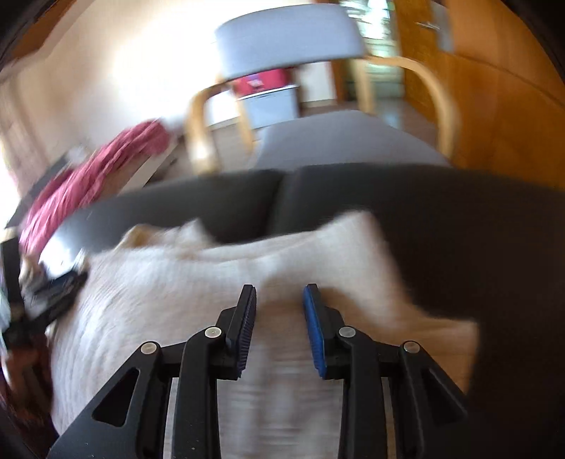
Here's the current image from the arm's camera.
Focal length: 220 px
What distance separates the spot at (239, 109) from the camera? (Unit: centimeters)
57.8 centimeters
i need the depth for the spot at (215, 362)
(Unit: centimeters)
6.3 centimeters
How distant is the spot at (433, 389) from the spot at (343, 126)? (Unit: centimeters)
56.3 centimeters
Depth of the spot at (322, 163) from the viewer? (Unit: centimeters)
38.7 centimeters
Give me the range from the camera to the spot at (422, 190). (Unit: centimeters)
18.6 centimeters
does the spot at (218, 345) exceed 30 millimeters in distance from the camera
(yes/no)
yes
